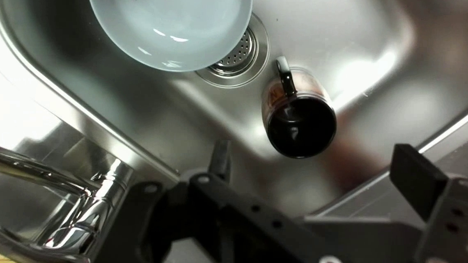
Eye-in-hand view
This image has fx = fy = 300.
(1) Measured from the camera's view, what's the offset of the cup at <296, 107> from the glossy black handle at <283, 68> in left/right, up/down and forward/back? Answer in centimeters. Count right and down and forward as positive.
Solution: [1.2, 5.7, -3.6]
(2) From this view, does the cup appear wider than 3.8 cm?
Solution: yes
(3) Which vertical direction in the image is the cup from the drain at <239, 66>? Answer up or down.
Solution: down
